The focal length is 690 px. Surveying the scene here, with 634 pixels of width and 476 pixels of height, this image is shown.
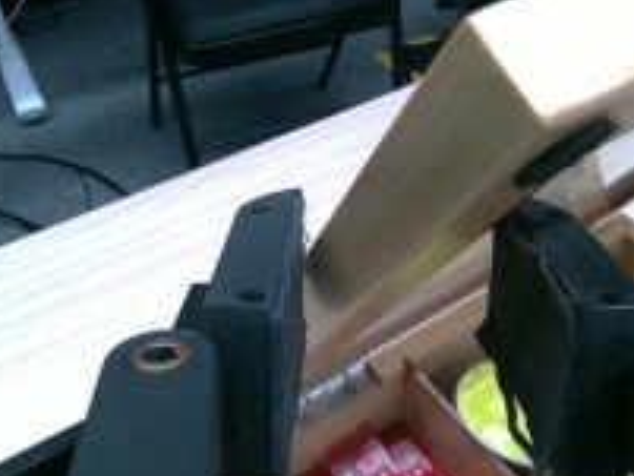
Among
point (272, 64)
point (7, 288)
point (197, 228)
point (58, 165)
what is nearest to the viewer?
point (7, 288)

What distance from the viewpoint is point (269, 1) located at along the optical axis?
1.162 metres

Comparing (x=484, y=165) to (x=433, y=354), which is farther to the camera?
(x=433, y=354)

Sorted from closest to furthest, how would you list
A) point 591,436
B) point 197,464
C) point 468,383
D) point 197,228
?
1. point 197,464
2. point 591,436
3. point 468,383
4. point 197,228

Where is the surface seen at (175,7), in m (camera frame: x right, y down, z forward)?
(-0.239, -0.389, 1.153)

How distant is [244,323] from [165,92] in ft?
5.672

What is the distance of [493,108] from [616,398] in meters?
0.037

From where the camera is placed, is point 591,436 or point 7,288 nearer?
point 591,436

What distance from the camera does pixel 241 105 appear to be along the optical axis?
1692mm

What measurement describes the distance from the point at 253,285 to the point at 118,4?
2.238 metres

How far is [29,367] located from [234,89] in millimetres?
1447

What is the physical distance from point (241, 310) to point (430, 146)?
0.089ft

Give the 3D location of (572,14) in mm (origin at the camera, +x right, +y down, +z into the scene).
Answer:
(24, -21, 63)

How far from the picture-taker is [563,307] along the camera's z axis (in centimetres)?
7.6

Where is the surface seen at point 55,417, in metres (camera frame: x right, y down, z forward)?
(-0.131, 0.090, 0.350)

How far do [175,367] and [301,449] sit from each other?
0.694 ft

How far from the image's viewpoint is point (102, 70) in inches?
71.46

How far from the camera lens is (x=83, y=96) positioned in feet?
5.651

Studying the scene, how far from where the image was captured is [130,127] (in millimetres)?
1622

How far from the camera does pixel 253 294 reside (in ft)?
0.260

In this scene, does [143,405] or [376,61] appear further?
[376,61]

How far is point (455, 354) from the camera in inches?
11.51

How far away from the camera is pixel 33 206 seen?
56.01 inches
